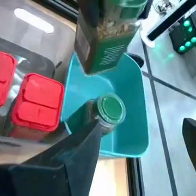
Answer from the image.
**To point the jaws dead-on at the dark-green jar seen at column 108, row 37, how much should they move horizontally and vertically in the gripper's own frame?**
Left: 2.3 centimeters, then up: 5.1 centimeters.

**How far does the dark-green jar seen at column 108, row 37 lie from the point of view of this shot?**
Roughly 13.7 centimeters.

